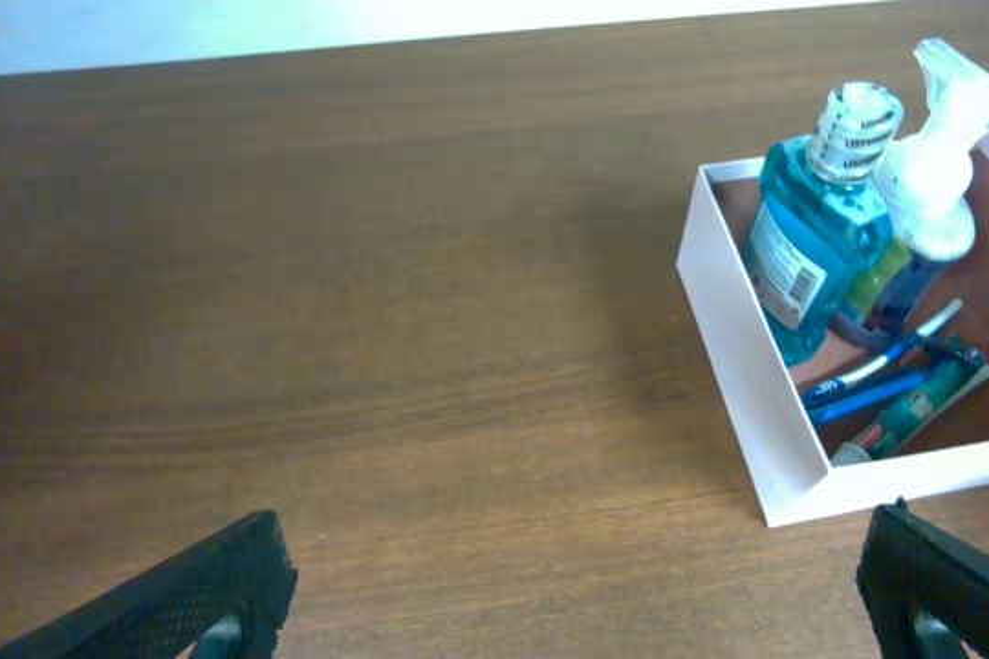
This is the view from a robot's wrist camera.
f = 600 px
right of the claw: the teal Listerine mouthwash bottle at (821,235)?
Yes
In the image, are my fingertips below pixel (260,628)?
No
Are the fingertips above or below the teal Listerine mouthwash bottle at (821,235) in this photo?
Below
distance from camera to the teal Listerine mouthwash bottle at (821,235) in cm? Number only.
28.9
